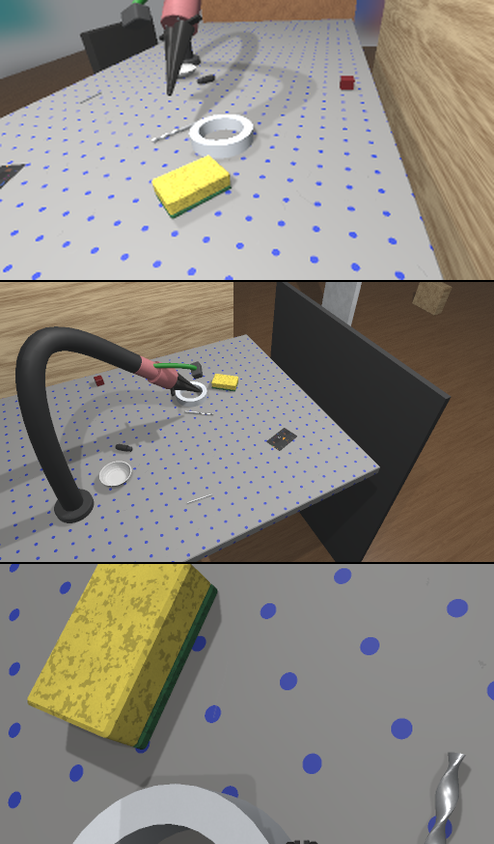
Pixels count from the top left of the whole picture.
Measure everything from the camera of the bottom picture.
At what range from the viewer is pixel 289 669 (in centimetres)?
21.2

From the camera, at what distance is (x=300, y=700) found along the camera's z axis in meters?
0.20

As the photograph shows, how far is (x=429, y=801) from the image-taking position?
0.17 metres

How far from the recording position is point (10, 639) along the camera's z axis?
1.003ft

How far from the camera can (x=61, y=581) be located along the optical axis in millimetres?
301

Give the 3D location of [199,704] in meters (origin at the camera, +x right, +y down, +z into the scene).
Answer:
(-0.021, 0.000, 0.229)

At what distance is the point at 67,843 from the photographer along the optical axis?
23.9cm

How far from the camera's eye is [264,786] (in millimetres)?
202

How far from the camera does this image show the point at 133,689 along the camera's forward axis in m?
0.22
